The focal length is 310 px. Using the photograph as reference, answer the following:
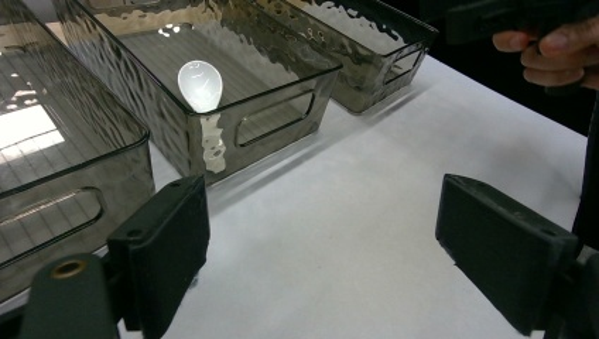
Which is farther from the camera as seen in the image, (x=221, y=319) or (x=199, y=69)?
(x=199, y=69)

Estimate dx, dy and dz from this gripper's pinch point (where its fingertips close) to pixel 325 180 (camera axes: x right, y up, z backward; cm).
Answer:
(1.4, -0.2, -16.7)

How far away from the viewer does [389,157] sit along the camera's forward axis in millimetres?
322

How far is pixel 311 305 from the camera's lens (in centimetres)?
20.1

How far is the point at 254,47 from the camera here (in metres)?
0.35

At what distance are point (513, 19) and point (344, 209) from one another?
0.18m

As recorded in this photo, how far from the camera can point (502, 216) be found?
72mm

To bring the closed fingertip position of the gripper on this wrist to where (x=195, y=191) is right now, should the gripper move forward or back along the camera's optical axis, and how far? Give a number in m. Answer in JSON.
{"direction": "back", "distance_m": 0.029}

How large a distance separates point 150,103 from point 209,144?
0.201ft

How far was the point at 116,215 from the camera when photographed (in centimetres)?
18.4

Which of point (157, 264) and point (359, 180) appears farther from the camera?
point (359, 180)

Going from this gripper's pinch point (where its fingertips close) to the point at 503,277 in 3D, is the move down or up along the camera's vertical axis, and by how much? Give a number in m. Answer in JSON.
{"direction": "down", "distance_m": 0.018}

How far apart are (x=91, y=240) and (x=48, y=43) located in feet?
0.51

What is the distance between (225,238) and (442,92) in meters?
0.39

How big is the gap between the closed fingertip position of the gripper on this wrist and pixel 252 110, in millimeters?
122

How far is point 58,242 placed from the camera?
16.4cm

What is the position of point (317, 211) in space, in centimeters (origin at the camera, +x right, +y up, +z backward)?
(1.5, -3.4, -25.4)

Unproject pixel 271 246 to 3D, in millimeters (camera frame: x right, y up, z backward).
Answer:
(-20, -56, -224)

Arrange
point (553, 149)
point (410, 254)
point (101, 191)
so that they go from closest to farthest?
point (101, 191) → point (410, 254) → point (553, 149)

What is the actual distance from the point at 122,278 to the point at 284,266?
6.39 inches

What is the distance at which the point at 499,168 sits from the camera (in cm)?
35.1

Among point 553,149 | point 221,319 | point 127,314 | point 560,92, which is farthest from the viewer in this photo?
point 553,149

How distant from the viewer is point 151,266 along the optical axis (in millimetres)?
63

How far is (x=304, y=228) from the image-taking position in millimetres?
240

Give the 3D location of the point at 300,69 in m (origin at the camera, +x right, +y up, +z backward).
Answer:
(0.001, 0.102, -0.312)

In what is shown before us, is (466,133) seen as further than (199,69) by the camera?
Yes

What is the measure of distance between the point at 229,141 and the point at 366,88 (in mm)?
181
